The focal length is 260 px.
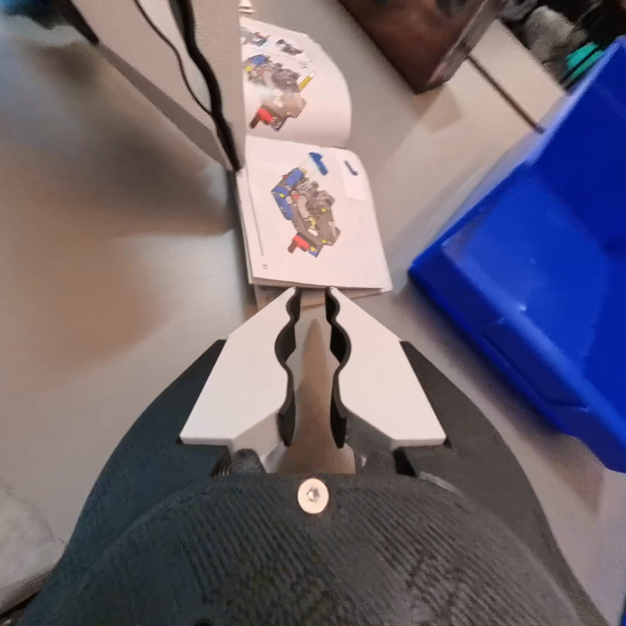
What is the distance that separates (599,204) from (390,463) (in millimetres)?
427

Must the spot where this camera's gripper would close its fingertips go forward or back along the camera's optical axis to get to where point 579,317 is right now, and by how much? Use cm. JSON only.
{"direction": "forward", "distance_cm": 11.1}

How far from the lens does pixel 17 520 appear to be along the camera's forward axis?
105 mm

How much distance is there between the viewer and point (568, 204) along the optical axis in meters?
0.317

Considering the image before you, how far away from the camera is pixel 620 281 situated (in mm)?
288

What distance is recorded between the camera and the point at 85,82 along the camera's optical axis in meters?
0.167

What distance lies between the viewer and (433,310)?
0.209m

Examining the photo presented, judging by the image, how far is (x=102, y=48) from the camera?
0.097m

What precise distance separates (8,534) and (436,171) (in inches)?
14.52

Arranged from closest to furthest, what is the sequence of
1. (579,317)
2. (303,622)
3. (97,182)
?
1. (303,622)
2. (97,182)
3. (579,317)

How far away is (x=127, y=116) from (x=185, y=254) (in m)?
0.103

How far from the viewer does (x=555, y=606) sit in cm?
3.9

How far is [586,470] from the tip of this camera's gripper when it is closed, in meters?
0.270

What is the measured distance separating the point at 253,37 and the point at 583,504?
1.431ft

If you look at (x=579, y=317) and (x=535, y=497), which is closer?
(x=535, y=497)

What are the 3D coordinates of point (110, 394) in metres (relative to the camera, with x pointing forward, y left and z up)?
(0.127, 0.098, -0.039)

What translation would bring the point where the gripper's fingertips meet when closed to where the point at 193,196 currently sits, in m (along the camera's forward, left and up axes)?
(0.017, 0.077, 0.061)

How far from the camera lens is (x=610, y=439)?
0.167 meters

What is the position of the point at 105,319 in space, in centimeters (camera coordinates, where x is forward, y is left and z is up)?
(13.5, 10.7, -0.3)

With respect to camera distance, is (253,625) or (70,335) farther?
(70,335)

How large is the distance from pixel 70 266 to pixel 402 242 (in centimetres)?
22.0

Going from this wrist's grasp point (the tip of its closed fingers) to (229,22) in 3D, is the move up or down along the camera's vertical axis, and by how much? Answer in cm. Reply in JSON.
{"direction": "up", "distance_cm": 10.5}

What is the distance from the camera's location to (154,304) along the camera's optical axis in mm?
145

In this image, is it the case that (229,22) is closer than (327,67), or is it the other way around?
(229,22)

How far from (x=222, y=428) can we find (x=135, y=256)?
0.423 ft

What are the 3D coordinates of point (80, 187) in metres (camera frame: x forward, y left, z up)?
(0.149, 0.132, 0.071)

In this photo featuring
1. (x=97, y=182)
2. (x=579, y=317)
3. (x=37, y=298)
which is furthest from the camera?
(x=579, y=317)
